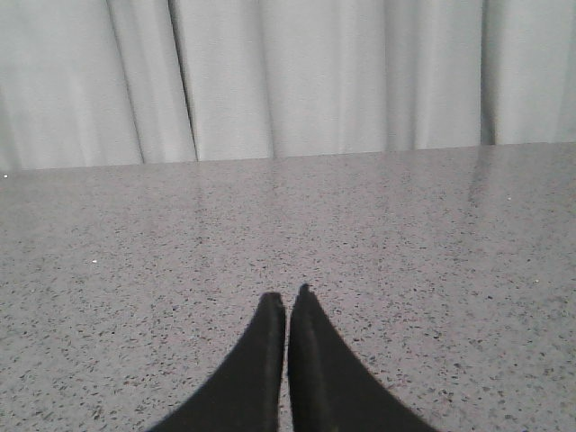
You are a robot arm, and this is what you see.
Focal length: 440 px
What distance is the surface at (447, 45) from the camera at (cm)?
56.6 cm
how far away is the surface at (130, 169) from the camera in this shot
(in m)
0.577 m
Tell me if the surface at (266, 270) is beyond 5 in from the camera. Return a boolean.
true
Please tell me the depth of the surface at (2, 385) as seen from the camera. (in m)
0.230 m
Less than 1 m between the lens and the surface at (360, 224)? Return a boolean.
true
